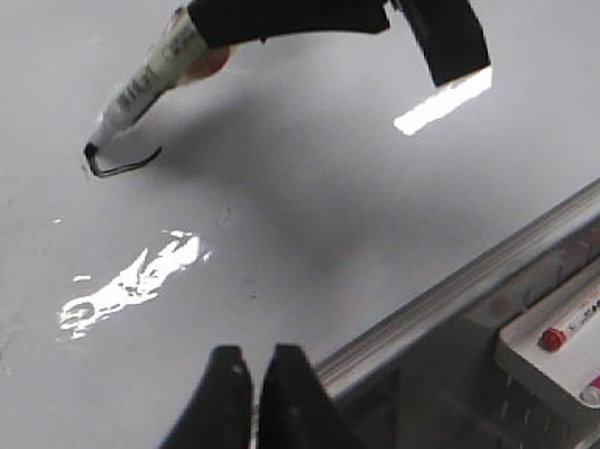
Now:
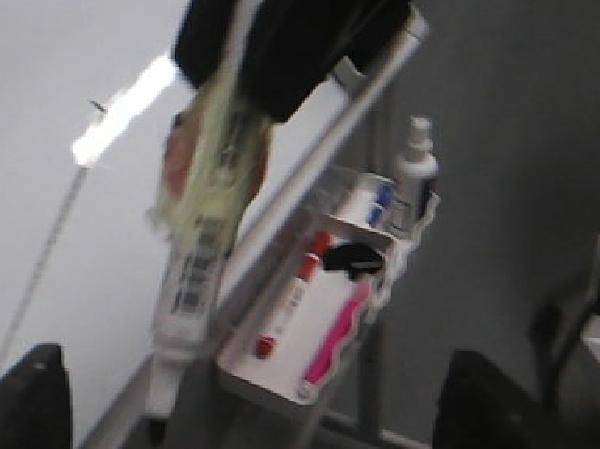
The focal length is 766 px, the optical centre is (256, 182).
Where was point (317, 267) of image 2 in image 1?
out of view
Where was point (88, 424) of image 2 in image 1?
[391, 310]
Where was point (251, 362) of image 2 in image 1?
[535, 350]
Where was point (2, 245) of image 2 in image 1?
[355, 118]
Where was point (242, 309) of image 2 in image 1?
[536, 295]
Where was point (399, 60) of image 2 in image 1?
out of view
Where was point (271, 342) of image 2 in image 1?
[563, 338]
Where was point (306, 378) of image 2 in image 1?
[595, 384]
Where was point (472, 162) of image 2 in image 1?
out of view
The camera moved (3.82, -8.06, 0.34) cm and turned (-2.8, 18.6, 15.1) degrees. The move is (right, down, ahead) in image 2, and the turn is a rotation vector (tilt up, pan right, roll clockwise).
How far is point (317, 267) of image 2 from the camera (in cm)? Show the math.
Match in image 1: out of view, so can't triangulate
Depth by eye ≈ 68.3 cm
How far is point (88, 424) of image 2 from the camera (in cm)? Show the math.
Match in image 1: (391, 310)
Lens distortion: small
Corrected for the turn = (391, 310) rotated by (2.8, -18.6, -15.1) degrees = (166, 264)
Shift in y = 264 - 424 = -160 px
Pixels from centre = 264 - 182 = 82 px
Depth = (focal length · move down - pixels from centre · move ahead) / shift = (766 · (-8.06) - 82 · 0.34) / (-160) = (-6173.96 - 27.88) / (-160) = -6201.84 / (-160) = 38.8 cm
